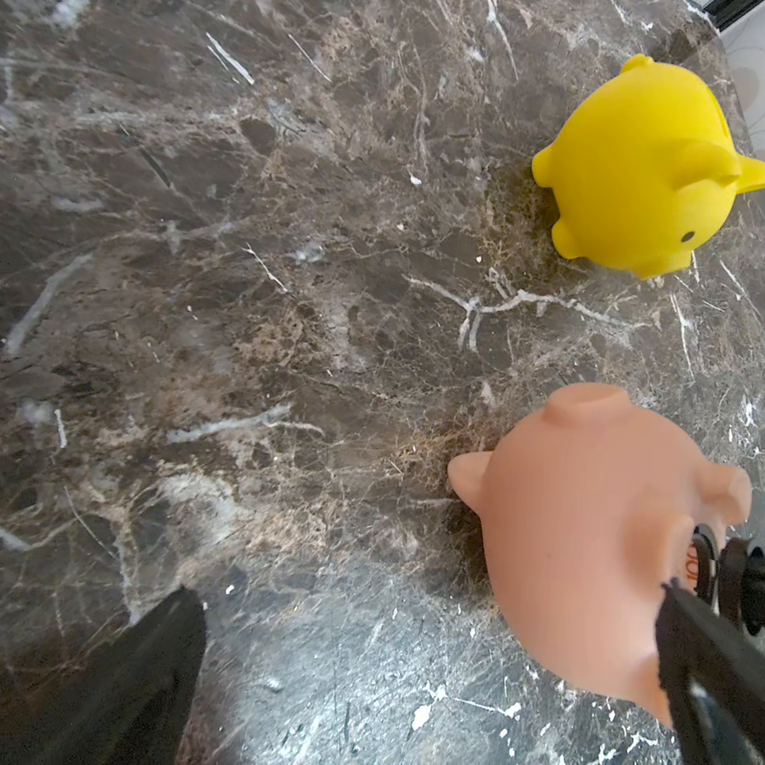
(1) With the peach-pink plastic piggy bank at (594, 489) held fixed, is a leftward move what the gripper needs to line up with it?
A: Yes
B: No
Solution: B
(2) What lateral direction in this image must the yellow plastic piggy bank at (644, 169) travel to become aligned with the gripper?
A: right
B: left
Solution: B
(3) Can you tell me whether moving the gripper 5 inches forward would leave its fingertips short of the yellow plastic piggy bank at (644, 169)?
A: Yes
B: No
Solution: A
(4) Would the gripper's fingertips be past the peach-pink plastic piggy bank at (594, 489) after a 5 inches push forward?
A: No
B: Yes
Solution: B
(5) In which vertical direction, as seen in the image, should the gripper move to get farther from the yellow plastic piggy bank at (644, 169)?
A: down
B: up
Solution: A
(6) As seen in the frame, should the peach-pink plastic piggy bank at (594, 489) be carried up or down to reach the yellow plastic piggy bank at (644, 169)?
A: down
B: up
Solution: B
